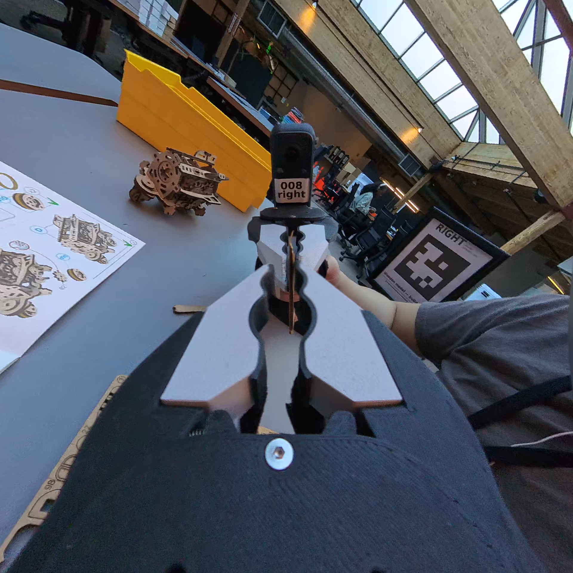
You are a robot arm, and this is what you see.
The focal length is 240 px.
The camera is separated from the brown partly built wooden model at (x=178, y=181) by 0.29 meters.
The camera is separated from point (x=457, y=1) by 2.92 meters.
The camera is separated from the long yellow plastic bin at (x=186, y=124) by 0.41 meters.
The camera is separated from the grey bench at (x=93, y=341) by 0.17 meters.
